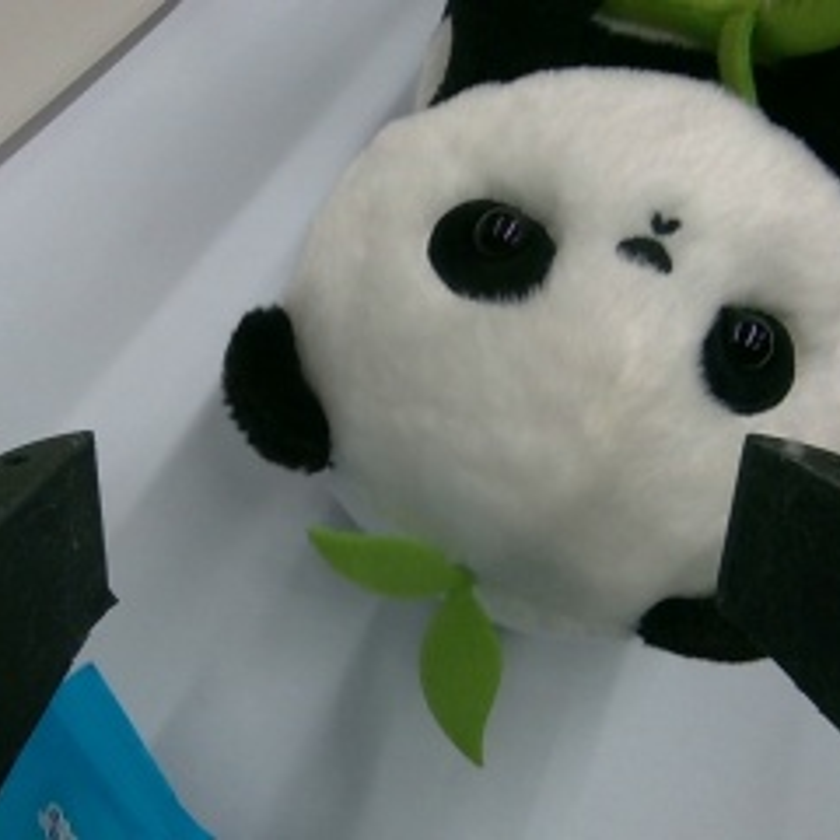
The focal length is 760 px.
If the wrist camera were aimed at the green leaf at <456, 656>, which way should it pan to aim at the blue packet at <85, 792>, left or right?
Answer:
left
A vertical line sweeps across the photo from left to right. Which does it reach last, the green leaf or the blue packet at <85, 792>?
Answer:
the green leaf
